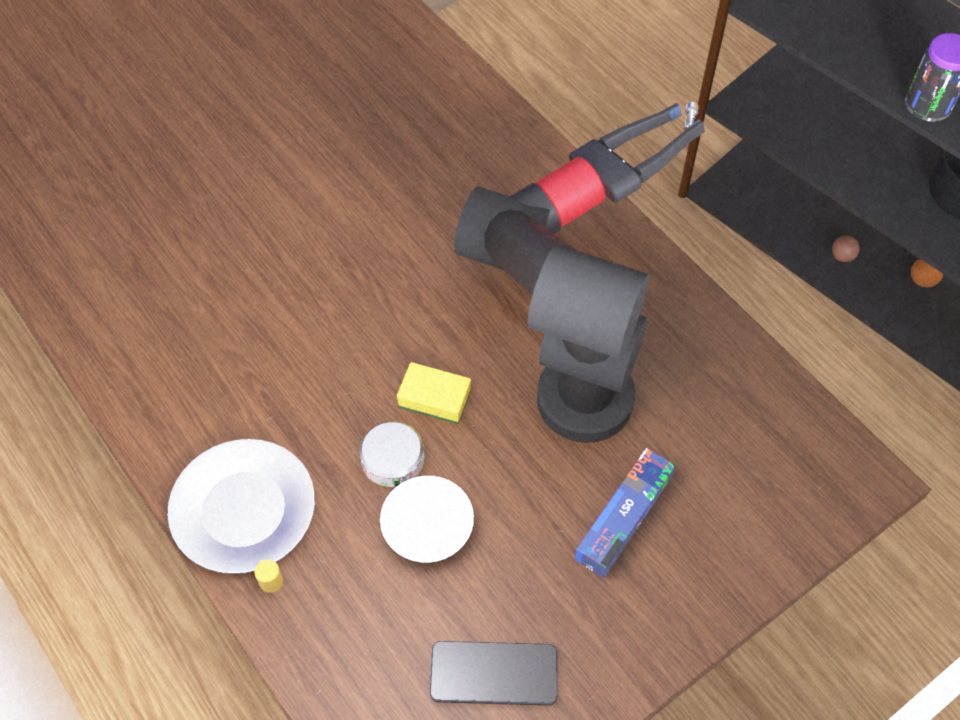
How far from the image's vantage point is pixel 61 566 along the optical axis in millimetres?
2277

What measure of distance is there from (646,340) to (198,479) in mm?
651

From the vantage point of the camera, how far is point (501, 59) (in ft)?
9.701

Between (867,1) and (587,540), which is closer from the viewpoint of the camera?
(587,540)

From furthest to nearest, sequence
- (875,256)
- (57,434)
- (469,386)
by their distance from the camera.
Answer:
(875,256)
(57,434)
(469,386)

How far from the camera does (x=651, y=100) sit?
288.6cm

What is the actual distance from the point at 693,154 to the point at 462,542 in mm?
1360

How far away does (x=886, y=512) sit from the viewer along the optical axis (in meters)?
1.585

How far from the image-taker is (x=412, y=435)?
1.607 meters

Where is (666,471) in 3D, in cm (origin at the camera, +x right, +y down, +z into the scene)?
(24.4, 14.6, 157.7)

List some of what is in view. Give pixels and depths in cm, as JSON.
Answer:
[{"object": "plate", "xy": [240, 505], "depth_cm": 158.9}, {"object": "can", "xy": [391, 453], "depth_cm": 159.3}]

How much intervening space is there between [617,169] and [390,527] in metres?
0.588

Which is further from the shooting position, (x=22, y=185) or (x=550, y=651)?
(x=22, y=185)

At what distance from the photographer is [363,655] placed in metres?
1.488

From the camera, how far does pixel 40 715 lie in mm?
1705

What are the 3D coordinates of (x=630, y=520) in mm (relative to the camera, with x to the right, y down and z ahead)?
(192, 205, 1541)

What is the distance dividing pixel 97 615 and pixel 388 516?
3.050 feet

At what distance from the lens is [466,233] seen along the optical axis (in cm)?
165.7
